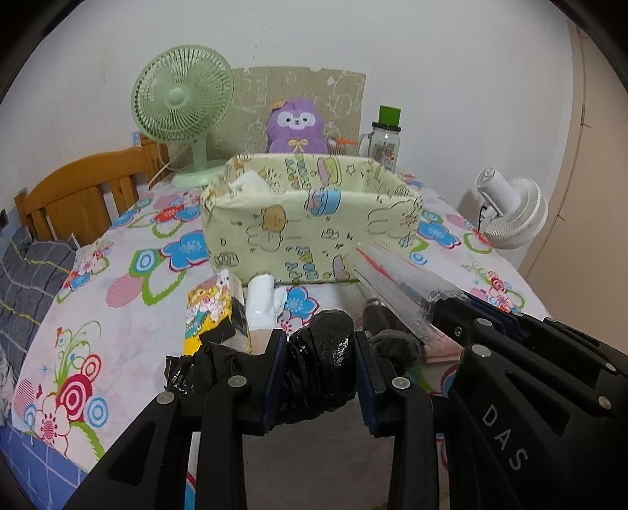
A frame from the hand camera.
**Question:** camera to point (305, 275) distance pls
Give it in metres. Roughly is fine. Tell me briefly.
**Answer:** The distance from the camera to point (305, 275) is 0.23m.

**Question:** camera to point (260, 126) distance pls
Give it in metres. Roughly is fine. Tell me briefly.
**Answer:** The distance from the camera to point (260, 126) is 0.56m.

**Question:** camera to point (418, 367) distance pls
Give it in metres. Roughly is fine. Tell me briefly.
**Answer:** The distance from the camera to point (418, 367) is 0.18m.

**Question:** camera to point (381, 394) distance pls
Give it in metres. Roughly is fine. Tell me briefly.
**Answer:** The distance from the camera to point (381, 394) is 0.07m.

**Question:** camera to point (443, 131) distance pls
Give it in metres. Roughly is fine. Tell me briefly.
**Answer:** The distance from the camera to point (443, 131) is 0.60m.

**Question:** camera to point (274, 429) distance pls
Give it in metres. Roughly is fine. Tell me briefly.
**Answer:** The distance from the camera to point (274, 429) is 0.14m.

